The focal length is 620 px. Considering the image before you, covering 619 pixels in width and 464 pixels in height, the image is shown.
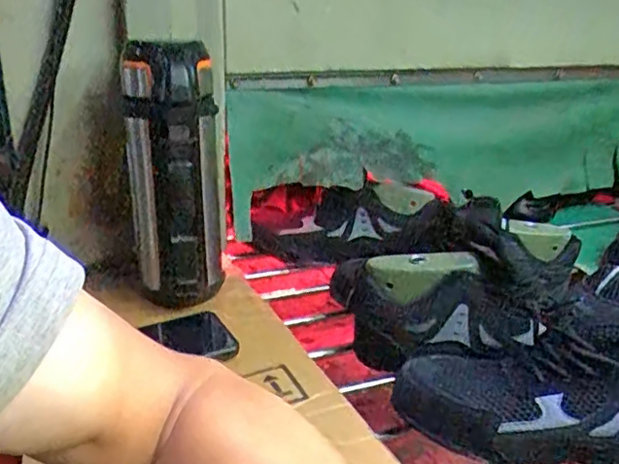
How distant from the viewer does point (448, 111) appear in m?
0.930

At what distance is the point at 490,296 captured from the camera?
1.901 feet

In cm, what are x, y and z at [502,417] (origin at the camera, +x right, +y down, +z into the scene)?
(15.0, 14.4, 47.8)

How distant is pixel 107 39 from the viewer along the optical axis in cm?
65.9

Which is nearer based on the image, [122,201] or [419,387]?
[419,387]

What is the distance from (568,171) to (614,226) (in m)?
0.135

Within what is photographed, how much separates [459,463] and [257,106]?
1.633ft

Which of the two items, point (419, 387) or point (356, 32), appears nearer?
point (419, 387)

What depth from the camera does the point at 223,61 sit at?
730 millimetres

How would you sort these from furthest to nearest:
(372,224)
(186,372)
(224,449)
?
1. (372,224)
2. (186,372)
3. (224,449)

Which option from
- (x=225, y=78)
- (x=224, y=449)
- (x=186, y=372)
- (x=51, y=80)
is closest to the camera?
(x=224, y=449)

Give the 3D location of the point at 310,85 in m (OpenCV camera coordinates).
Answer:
(0.001, -0.196, 0.828)

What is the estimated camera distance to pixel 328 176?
0.836 meters

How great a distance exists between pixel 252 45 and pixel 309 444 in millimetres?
799

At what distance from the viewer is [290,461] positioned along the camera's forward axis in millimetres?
279

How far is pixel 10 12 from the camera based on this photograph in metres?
0.633

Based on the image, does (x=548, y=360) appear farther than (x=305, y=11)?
No

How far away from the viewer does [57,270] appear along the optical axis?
260 millimetres

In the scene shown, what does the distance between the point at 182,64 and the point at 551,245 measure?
443 mm

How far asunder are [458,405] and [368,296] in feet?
0.542

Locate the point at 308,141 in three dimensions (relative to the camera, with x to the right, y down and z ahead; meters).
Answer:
(-0.001, -0.124, 0.841)

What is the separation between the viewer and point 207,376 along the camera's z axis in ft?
1.060

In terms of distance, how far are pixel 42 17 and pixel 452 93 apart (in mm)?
536
